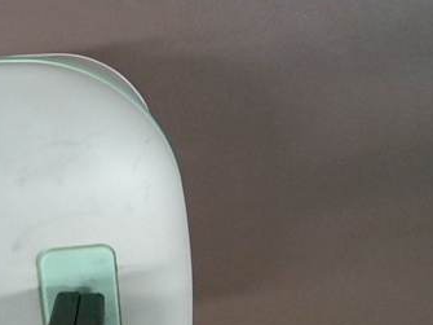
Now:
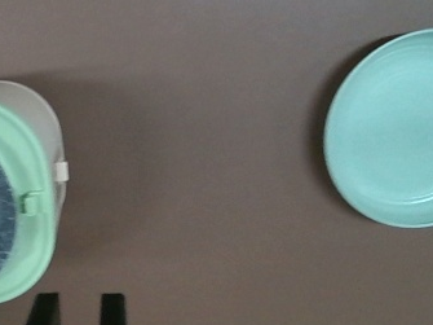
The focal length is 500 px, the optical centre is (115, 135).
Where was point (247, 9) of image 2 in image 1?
out of view
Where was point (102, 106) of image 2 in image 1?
[213, 92]
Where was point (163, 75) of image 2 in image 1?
[306, 42]
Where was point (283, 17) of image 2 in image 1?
out of view
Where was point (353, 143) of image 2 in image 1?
out of view
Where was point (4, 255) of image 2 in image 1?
out of view
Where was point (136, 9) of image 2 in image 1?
out of view
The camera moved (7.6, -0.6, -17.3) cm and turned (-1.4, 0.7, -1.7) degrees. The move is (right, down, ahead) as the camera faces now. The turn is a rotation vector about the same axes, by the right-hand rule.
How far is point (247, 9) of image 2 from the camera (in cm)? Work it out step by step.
In image 1: out of view, so can't triangulate
Depth: about 48.6 cm
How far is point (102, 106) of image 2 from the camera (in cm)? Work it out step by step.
In image 1: (213, 92)
Lens distortion: small
Without the rotation = (213, 92) rotated by (1.4, -0.7, 1.7) degrees = (208, 83)
Shift in x = 208 - 102 = 106 px
Pixels from centre = 208 - 115 = 93 px
Depth = (focal length * move right - pixels from centre * move ahead) / shift = (500 * 7.6 - 93 * (-17.3)) / 106 = (3800 - (-1608.9)) / 106 = 5408.9 / 106 = 51.0 cm
